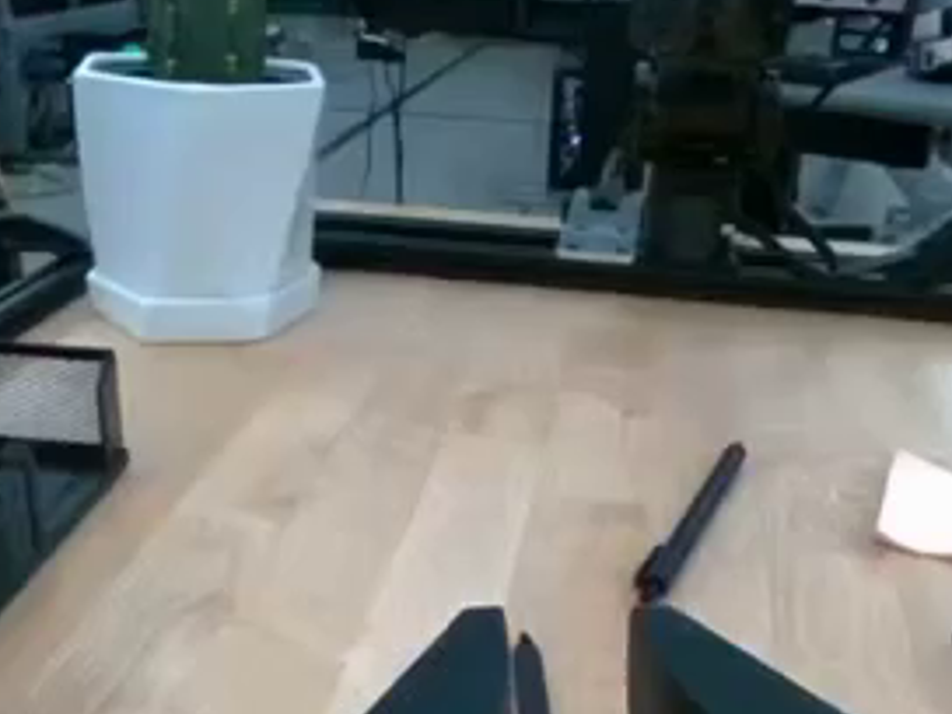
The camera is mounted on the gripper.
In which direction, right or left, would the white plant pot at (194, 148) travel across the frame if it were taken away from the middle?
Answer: left
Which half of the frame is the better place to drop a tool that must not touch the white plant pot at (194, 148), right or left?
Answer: right
